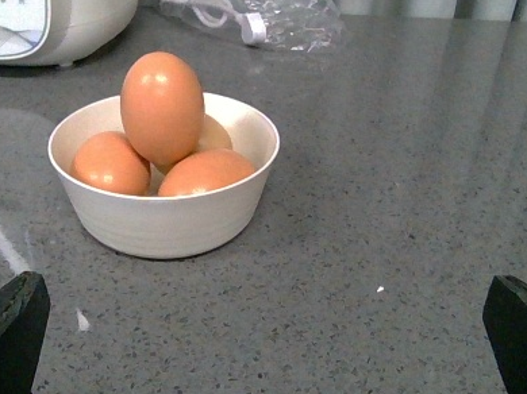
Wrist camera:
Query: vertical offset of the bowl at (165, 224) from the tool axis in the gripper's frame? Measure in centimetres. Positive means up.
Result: -7.6
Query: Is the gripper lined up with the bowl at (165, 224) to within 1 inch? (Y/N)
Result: N.
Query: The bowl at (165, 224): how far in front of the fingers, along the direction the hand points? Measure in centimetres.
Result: 12.5
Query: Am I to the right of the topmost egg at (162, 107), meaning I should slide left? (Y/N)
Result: Y.
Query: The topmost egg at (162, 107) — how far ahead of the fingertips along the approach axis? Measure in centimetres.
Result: 16.6
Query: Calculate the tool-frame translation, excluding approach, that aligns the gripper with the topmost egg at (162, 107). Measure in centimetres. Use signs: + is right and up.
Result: [-3.3, -3.5]
